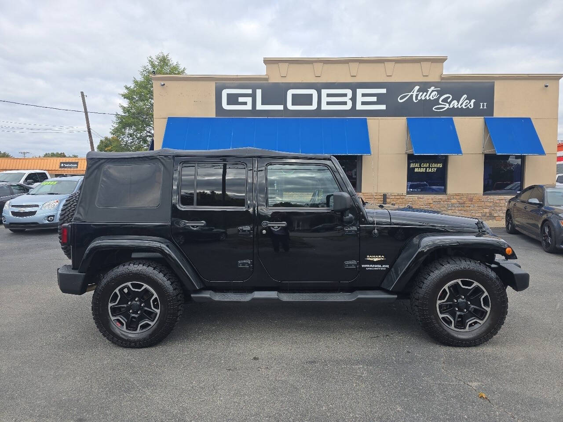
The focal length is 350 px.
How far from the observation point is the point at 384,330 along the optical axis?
150 inches

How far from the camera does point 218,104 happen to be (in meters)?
13.2

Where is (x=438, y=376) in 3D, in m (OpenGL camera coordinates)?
(1.31, -1.38, -2.93)

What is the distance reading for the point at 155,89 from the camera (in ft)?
43.4

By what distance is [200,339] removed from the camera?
11.9 feet

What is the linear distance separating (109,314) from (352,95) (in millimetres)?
11656

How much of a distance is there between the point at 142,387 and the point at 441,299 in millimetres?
2801

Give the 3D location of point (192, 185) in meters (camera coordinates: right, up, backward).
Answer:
(-0.90, 0.26, -3.57)

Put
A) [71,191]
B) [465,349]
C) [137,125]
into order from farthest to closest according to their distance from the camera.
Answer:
[137,125]
[71,191]
[465,349]

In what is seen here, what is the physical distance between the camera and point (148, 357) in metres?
3.28

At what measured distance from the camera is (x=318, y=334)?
12.2ft

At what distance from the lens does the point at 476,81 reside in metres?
12.6

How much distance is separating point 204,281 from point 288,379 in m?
1.27

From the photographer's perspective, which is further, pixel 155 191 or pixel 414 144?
pixel 414 144

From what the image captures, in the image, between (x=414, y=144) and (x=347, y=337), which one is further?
(x=414, y=144)

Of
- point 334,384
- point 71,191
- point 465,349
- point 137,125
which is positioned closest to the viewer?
point 334,384

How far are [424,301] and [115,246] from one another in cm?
300

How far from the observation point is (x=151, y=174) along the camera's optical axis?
3613 mm

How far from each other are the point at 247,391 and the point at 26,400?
5.42 ft

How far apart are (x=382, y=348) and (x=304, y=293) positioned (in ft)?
2.98

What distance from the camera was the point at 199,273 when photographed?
356 cm

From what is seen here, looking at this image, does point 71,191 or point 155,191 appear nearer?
point 155,191

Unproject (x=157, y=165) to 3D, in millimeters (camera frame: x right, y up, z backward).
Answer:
(-1277, 466, -3615)
